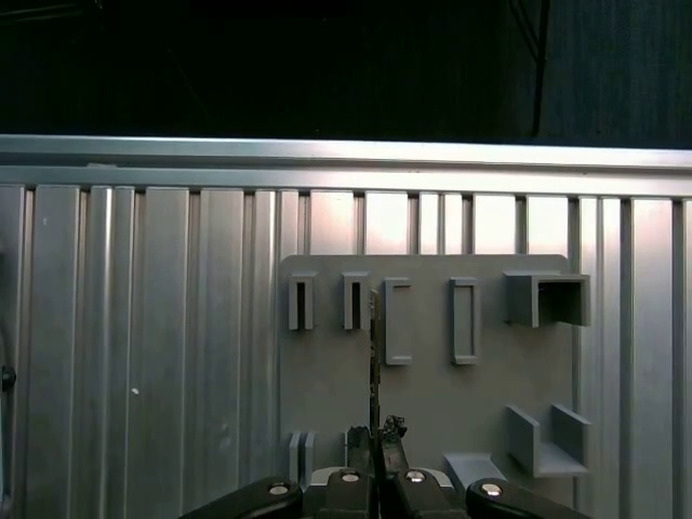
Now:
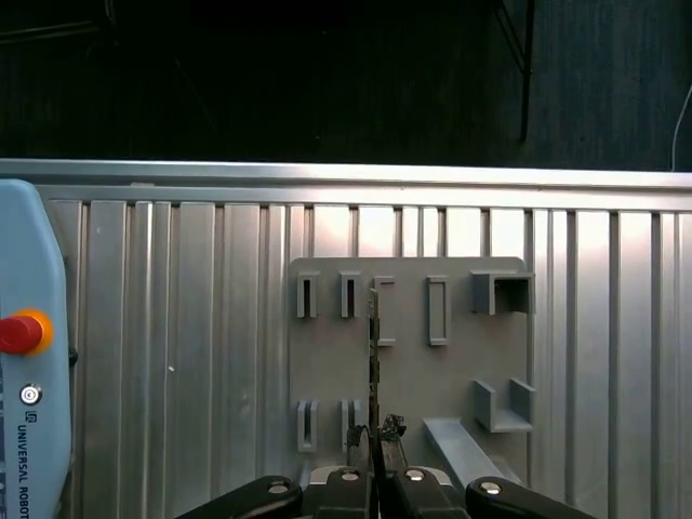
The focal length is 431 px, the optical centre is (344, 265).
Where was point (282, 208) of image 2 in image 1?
[272, 194]
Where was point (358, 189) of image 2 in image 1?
[365, 172]
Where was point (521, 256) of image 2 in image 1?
[565, 254]
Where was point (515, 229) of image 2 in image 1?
[557, 222]
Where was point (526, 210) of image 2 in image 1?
[570, 197]
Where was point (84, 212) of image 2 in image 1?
[29, 199]
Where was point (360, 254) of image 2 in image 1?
[367, 251]
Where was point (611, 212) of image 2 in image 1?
[674, 200]
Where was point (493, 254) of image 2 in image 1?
[531, 252]
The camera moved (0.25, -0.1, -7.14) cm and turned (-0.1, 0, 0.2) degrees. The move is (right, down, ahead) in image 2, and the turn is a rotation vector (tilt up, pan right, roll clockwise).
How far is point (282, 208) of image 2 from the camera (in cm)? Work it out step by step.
Same point in image 1: (272, 194)
Lens distortion: small
With the camera's turn undone = (272, 194) rotated by (0.1, 0, -0.2) degrees = (272, 193)
Shift in y = 193 − 208 = -15 px
Pixels from centre = 193 − 265 = -72 px
Depth = (focal length × move down − pixels from centre × move ahead) / shift = (431 × (-0.1) − (-72) × (-7.14)) / (-15) = (-43.1 − 514.08) / (-15) = -557.18 / (-15) = 37.1 cm
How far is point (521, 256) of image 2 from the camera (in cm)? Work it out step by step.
Same point in image 1: (565, 254)
Lens distortion: small
With the camera's turn undone = (565, 254) rotated by (0.1, 0, -0.2) degrees = (565, 252)
Shift in x = 565 − 521 = 44 px
Pixels from centre = 565 − 344 = 221 px
Depth = (focal length × move right − pixels from centre × move ahead) / shift = (431 × 0.25 − 221 × (-7.14)) / 44 = (107.75 − (-1577.94)) / 44 = 1685.69 / 44 = 38.3 cm
